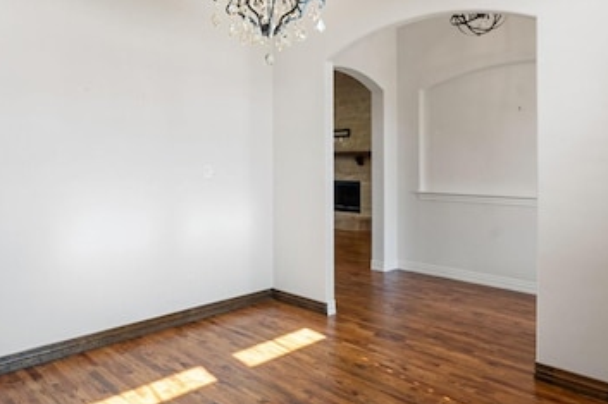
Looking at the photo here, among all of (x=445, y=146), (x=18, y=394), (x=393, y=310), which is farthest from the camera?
(x=445, y=146)

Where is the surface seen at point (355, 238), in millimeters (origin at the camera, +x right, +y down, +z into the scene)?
(952, 655, 9085)

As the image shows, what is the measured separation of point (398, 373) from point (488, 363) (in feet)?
2.30

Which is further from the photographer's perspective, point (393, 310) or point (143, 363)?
point (393, 310)

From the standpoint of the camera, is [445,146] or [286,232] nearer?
[286,232]

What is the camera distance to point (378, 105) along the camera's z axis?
20.7ft

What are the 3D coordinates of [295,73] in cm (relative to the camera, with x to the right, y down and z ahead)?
(-10, -132, 475)

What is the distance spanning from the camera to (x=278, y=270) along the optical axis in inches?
200

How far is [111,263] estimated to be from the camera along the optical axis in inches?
152

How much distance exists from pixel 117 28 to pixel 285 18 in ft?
5.55

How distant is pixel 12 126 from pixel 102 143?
2.15 feet

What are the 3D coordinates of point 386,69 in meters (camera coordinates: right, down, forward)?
(1.08, -1.76, 6.21)

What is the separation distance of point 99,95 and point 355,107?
734 centimetres

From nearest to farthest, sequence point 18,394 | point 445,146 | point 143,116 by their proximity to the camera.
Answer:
1. point 18,394
2. point 143,116
3. point 445,146

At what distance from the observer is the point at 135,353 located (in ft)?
12.1

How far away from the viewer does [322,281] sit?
4.63 metres

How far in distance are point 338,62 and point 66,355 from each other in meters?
3.93

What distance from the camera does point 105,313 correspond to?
3.85 m

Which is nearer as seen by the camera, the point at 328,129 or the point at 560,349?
the point at 560,349

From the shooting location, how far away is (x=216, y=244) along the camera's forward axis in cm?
461

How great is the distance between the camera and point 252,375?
131 inches

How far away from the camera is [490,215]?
5.65m

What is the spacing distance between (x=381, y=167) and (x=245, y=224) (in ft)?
7.51
